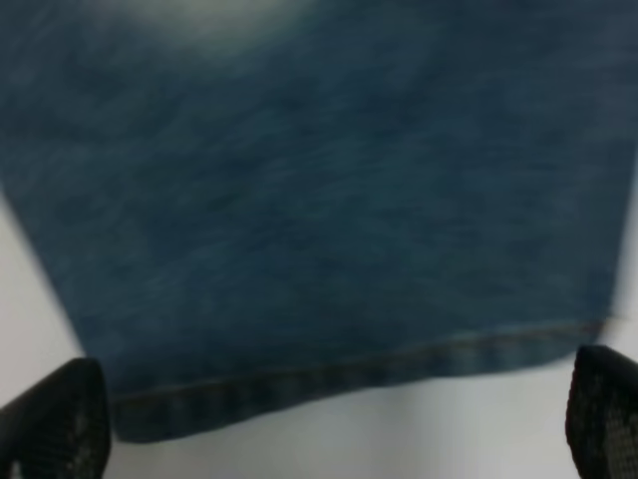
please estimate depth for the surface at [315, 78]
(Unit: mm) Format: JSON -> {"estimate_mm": 185}
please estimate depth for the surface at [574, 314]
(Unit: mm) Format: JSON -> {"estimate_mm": 238}
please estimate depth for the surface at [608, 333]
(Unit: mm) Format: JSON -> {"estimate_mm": 236}
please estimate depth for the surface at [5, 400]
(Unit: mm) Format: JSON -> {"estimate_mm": 193}
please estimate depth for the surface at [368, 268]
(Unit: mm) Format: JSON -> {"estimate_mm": 210}
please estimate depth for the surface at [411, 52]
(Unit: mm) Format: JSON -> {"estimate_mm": 190}
